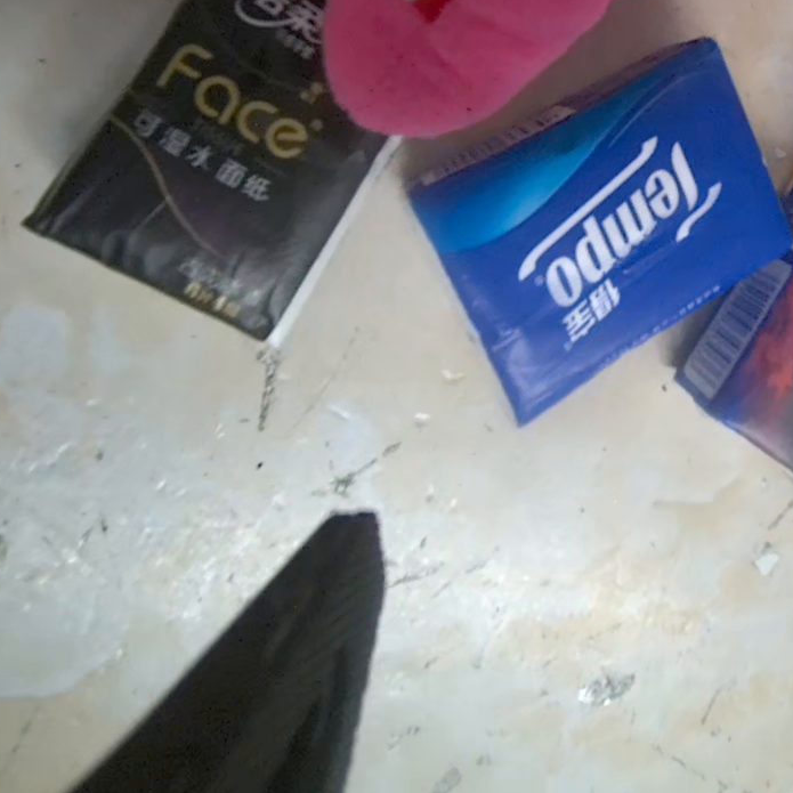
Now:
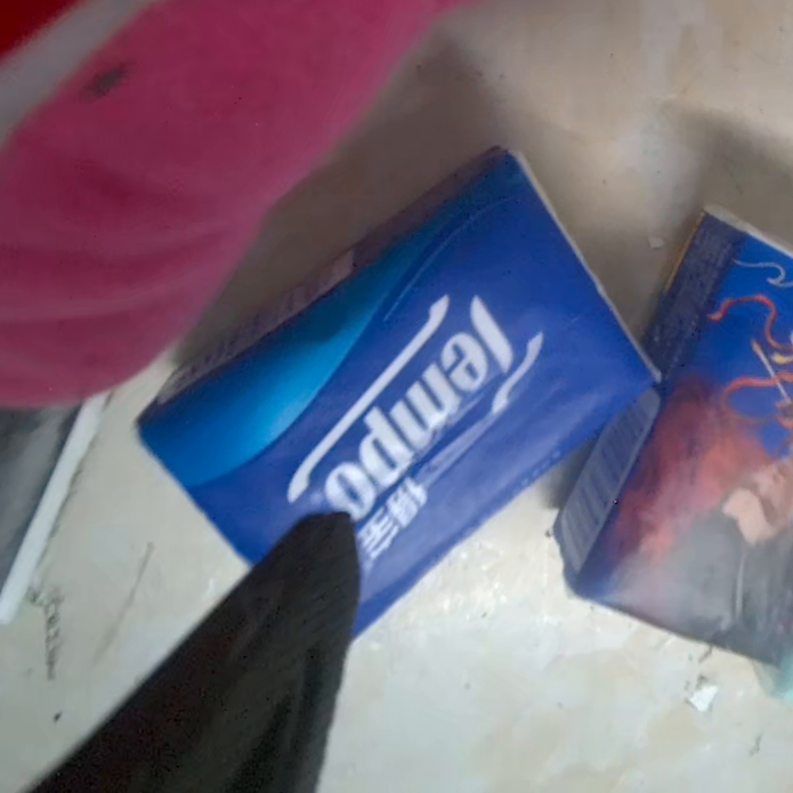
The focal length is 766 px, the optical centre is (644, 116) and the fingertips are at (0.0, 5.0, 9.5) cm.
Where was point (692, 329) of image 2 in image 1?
out of view
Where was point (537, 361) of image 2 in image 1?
[714, 205]
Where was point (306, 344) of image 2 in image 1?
[547, 153]
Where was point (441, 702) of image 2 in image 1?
[559, 521]
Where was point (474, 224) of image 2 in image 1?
[679, 85]
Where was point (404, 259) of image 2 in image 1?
[626, 103]
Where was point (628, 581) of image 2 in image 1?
[753, 409]
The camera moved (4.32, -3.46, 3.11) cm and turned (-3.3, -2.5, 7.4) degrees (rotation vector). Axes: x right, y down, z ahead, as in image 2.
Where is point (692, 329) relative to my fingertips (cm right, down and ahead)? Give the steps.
Match in image 1: out of view, so can't triangulate
Depth by eye ≈ 15.2 cm
Right of the camera ≈ 1.0 cm
Down from the camera ≈ 4.0 cm
Offset = (right, down, depth) − fingertips = (1.0, 4.0, 15.2) − (0.0, 5.0, 9.5) = (1.0, -1.0, 5.7) cm
Would closing now pinch that exact spot? no
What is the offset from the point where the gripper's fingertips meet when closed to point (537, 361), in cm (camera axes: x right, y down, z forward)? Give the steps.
Match in image 1: (714, 205)
Lens distortion: small
Corrected for the turn = (714, 205) rotated by (3.3, 2.5, -7.4) degrees = (755, 149)
Shift in x = 755 − 537 = 218 px
Pixels from centre = 755 − 644 = 111 px
Depth = (focal length × move right − pixels from centre × move ahead) / shift = (766 × 4.32 − 111 × 3.11) / 218 = (3309.12 − 345.21) / 218 = 2963.91 / 218 = 13.6 cm
Right of the camera ≈ -1.9 cm
Down from the camera ≈ 4.1 cm
Offset = (right, down, depth) − fingertips = (-1.9, 4.1, 13.6) − (0.0, 5.0, 9.5) = (-1.9, -0.9, 4.1) cm
Would closing now pinch that exact spot? no
